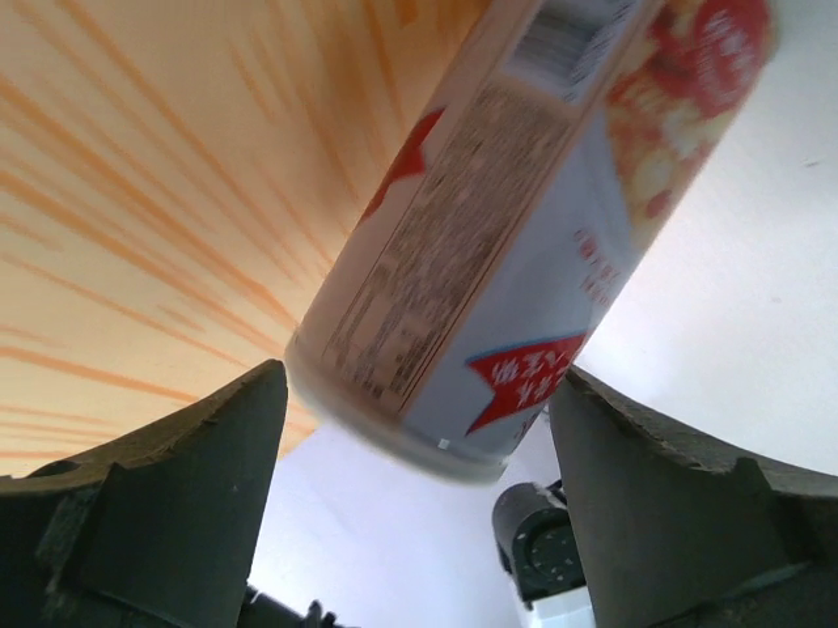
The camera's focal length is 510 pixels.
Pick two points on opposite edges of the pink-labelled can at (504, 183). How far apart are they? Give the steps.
Actual size ~ 5.6 cm
Edges: (415, 128), (637, 265)
Apparent size = sqrt((637 - 415)**2 + (265 - 128)**2) = 261 px
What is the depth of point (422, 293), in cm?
10.1
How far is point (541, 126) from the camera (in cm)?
9.6
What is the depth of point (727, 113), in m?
0.104
